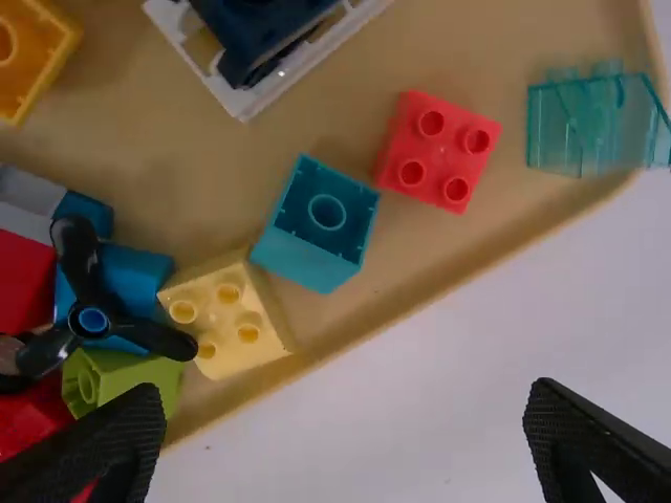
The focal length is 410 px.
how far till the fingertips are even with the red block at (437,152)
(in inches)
2.5 in

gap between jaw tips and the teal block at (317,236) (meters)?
0.057 m

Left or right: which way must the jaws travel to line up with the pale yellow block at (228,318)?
left

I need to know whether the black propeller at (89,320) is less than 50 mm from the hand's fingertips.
no

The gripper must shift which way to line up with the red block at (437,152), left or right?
right

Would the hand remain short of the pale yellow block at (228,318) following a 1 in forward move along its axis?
yes

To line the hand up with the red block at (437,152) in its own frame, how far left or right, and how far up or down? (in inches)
right 1.2 in / up 1.7 in

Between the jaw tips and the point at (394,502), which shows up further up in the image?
the jaw tips

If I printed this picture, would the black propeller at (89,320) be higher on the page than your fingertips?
yes

